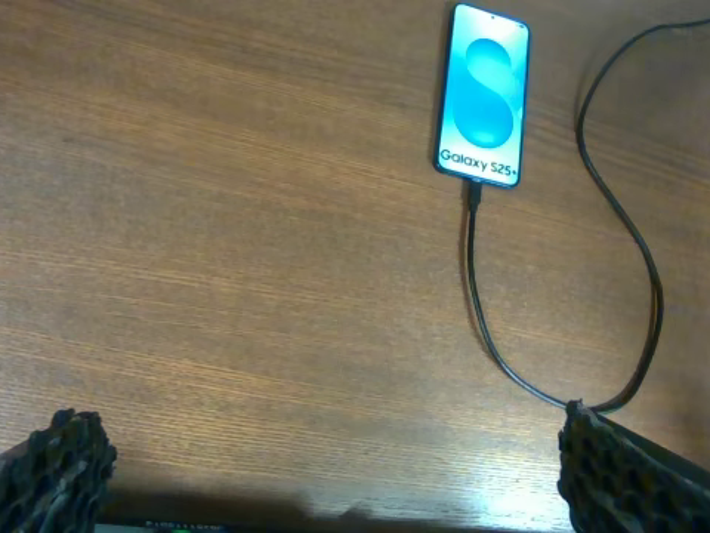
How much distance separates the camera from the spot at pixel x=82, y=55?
roughly 12.8 in
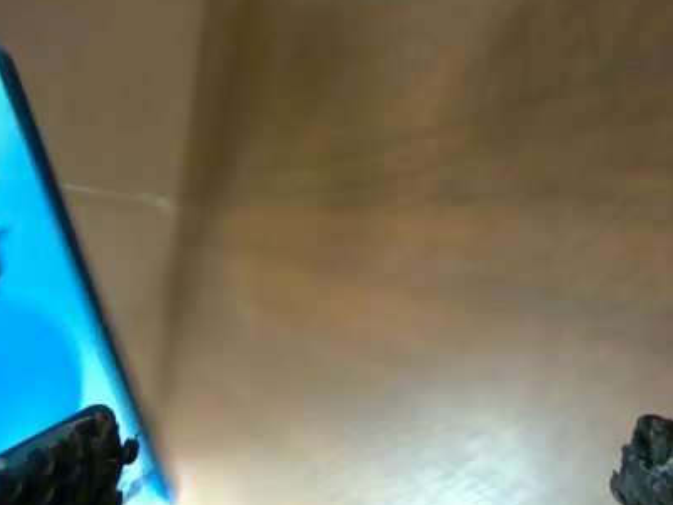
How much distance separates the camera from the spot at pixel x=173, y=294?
roughly 32.0 in
